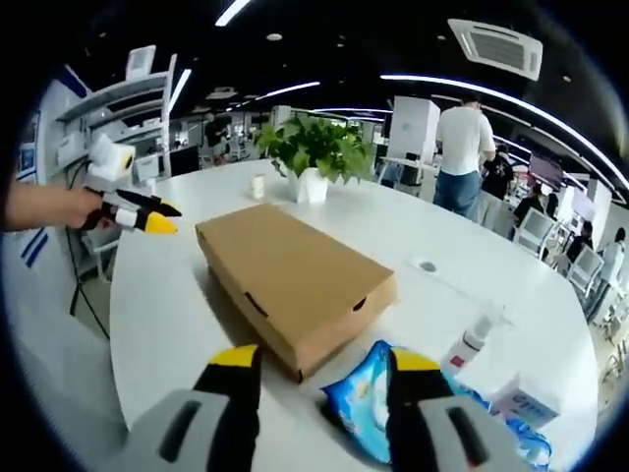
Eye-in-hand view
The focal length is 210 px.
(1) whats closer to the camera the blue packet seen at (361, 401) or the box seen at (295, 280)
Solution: Pretty sure it's the blue packet.
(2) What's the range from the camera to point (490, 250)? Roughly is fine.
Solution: It's 54 cm away.
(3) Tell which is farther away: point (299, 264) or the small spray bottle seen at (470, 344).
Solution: Point (299, 264) is further.
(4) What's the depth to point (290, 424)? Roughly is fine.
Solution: 16 cm from the camera.
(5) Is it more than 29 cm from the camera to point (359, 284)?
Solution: No
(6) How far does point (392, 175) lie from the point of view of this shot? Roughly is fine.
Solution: I'd estimate 401 cm.
